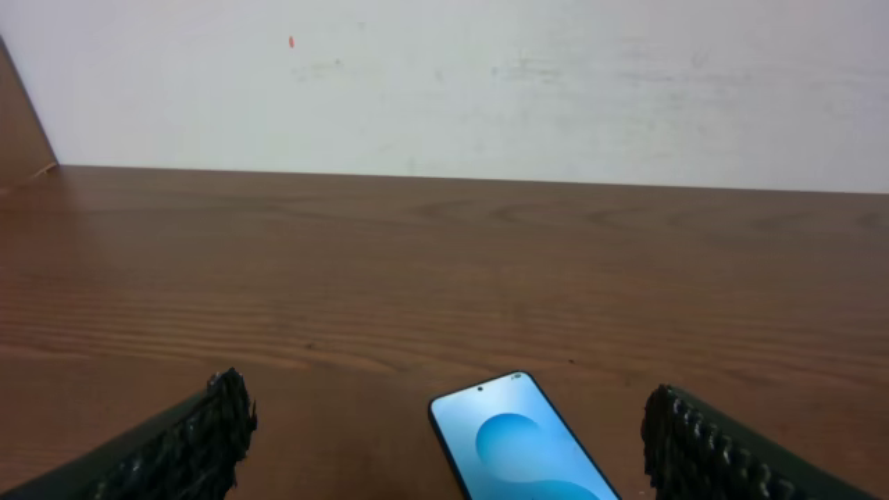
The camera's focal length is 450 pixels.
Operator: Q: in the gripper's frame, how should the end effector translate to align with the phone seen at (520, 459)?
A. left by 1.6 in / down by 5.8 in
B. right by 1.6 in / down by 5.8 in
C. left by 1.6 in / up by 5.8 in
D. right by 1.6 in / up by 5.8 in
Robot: B.
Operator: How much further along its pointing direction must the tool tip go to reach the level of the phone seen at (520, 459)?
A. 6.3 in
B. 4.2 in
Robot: B.
